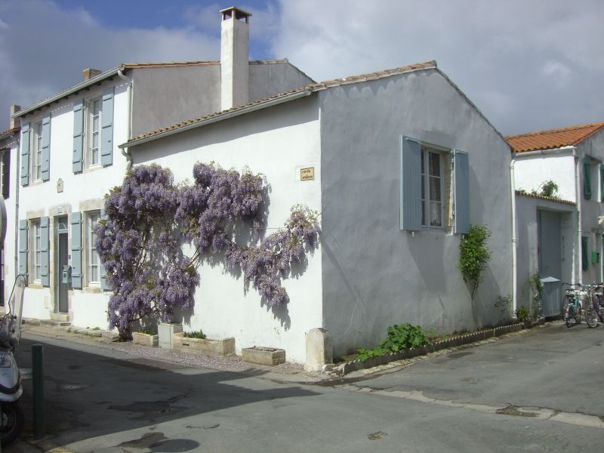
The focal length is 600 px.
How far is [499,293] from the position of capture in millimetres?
13406

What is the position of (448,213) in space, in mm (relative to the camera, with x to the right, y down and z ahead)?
(2980, -268, 12141)

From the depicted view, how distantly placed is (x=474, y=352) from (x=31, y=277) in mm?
12838

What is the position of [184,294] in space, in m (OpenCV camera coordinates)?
(-2.27, 1.31, 11.59)

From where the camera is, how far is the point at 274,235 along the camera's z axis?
9.97m

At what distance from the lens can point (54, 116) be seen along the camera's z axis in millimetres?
16438

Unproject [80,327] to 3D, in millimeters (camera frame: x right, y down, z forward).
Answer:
(-5501, 2502, 14852)

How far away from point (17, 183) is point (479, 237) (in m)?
13.7

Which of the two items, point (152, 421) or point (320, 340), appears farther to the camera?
point (320, 340)

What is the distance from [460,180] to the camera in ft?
40.1

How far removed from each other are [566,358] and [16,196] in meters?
15.7

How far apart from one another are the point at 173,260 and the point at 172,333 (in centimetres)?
147

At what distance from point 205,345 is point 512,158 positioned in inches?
328

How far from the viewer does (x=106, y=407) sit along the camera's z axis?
23.9 feet

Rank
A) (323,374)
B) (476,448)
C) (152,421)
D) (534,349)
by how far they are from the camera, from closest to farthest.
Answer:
1. (476,448)
2. (152,421)
3. (323,374)
4. (534,349)

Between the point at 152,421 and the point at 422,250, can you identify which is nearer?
the point at 152,421

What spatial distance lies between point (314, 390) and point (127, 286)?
5.88 meters

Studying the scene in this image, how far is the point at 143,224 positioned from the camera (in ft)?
42.1

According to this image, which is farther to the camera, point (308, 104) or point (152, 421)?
point (308, 104)

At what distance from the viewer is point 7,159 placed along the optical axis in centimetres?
1952

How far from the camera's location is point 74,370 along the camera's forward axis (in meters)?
9.62

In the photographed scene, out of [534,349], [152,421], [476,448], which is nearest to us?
[476,448]

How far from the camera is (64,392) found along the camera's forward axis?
26.4 feet
